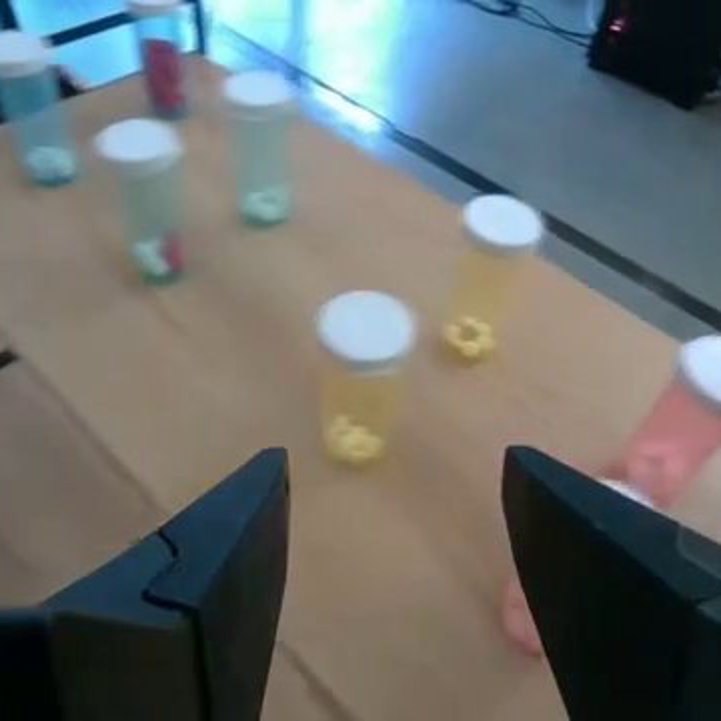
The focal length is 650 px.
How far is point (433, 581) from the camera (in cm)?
19.9
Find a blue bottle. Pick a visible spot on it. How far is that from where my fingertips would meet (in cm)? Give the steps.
Where the fingertips would meet: pixel (407, 473), depth ≈ 10.9 cm
Blue bottle: pixel (19, 69), depth ≈ 26.2 cm
Ahead = object depth - fingertip depth = 26.2 - 10.9 = 15.3 cm
Right of the fingertips ≈ -14.3 cm
Down from the fingertips ≈ -13.9 cm
Straight-line distance = √(ahead² + right² + down²) = √(15.3² + (-14.3)² + (-13.9)²) = 25.1 cm
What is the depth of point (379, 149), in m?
2.12
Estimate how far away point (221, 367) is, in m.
0.25
